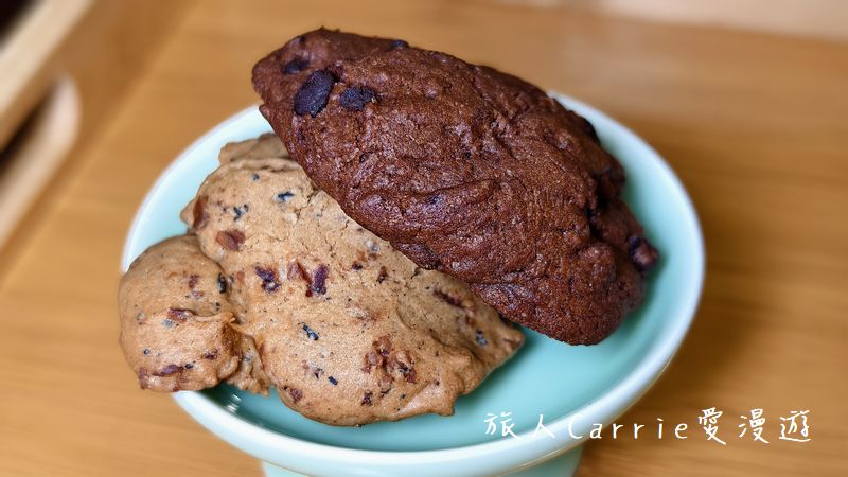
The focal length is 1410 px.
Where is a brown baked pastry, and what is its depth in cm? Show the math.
Position in the image: (463, 176)
Opposite edges: (269, 55), (641, 290)
Apparent span = sqrt((641 - 269)^2 + (290 - 55)^2) = 440 px
Physical span ≈ 8.8 cm
Depth = focal length * physical span / apparent span = 1410 * 8.8 / 440 = 28.2 cm
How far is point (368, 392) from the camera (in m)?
0.282
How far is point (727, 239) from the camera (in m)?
0.381
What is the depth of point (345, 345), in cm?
28.4
